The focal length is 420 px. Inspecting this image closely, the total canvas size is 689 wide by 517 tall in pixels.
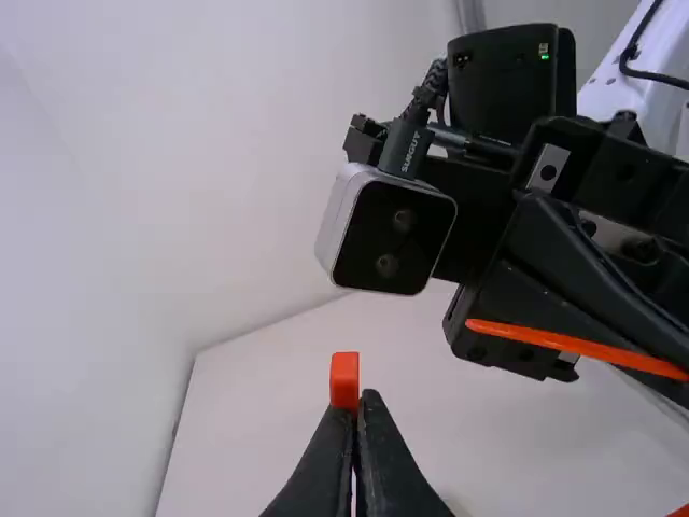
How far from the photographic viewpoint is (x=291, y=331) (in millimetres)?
933

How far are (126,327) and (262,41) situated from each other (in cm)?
57.5

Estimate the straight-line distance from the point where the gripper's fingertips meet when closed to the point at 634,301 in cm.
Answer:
7.7

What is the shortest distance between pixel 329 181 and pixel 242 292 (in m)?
0.316

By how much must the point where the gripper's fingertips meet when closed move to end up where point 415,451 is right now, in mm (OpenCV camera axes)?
(80, 215, 456)

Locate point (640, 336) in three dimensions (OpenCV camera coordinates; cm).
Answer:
(7.1, 1.8, 10.3)

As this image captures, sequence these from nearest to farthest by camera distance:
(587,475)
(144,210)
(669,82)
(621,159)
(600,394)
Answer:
1. (621,159)
2. (669,82)
3. (587,475)
4. (600,394)
5. (144,210)

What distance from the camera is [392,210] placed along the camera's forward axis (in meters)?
0.145

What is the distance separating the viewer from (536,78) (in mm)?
213

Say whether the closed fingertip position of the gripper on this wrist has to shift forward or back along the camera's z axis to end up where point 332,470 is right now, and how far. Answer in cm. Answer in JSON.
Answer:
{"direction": "back", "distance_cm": 3.3}

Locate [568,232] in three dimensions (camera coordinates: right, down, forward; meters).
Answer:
(0.066, -0.009, 0.128)

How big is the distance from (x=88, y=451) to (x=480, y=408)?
52.5 cm

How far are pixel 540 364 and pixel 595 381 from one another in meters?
0.458

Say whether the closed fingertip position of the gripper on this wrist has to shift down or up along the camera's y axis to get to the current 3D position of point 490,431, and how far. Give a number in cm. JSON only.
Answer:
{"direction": "down", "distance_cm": 18.4}

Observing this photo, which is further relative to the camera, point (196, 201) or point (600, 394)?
point (196, 201)

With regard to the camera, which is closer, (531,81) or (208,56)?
(531,81)

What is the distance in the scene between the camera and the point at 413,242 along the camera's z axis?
152 mm

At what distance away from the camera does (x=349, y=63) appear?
0.807 m

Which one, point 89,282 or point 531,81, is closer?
point 531,81

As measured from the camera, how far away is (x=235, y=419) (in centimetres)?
72.6

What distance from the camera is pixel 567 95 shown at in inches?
9.09

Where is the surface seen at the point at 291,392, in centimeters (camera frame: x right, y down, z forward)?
(-11.1, 22.9, 74.1)

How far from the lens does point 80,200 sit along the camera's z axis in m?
0.763

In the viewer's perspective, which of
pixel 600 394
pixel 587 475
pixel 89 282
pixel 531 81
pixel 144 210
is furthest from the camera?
pixel 144 210

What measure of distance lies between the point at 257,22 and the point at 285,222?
380mm

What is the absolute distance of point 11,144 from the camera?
635 mm

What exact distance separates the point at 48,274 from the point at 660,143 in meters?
0.731
